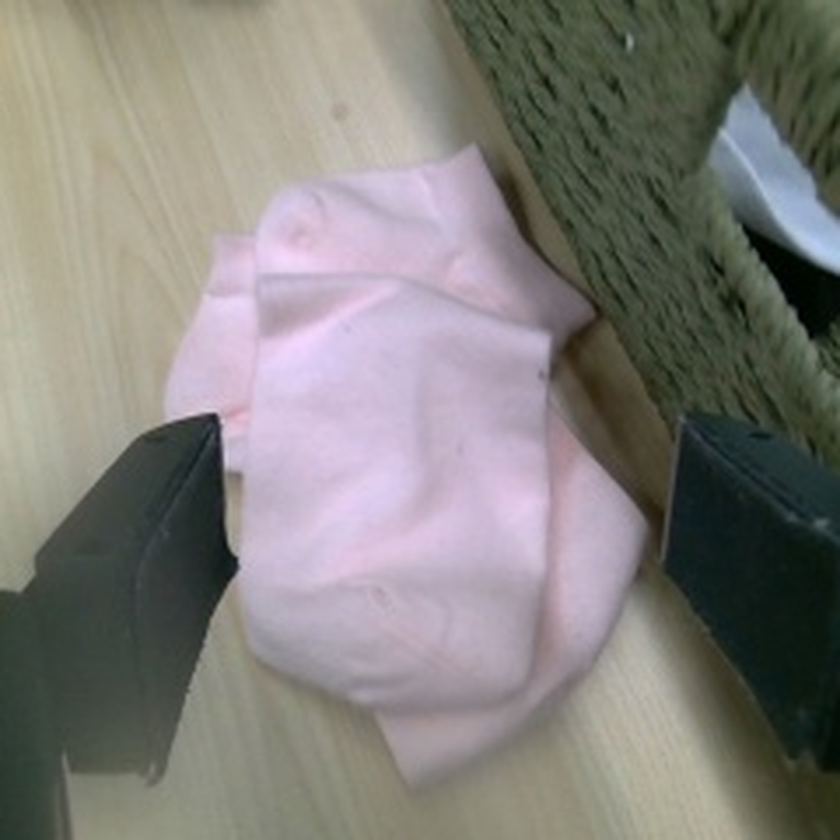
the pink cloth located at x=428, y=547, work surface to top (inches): 1.2
